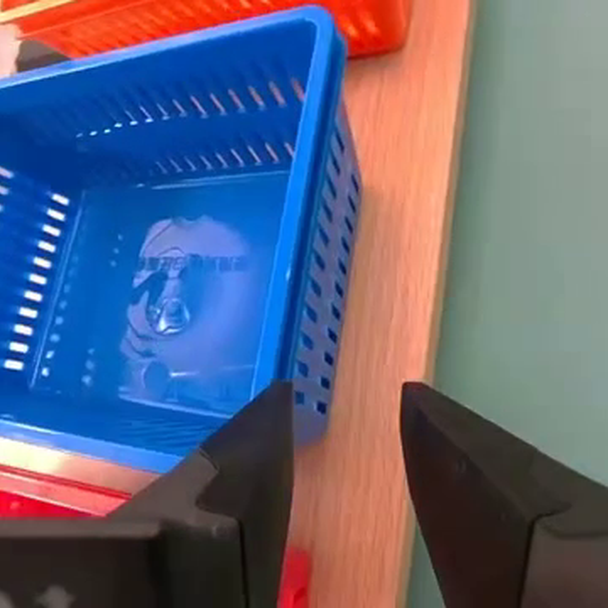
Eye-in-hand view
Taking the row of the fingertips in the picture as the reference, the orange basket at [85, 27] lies above it.
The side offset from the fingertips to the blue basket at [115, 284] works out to 9.3 cm left.
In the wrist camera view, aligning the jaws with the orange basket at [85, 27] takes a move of 10.0 cm left and 8.9 cm up.
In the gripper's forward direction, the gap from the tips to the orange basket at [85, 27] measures 15.6 cm.
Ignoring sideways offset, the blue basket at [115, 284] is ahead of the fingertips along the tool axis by 13.7 cm.
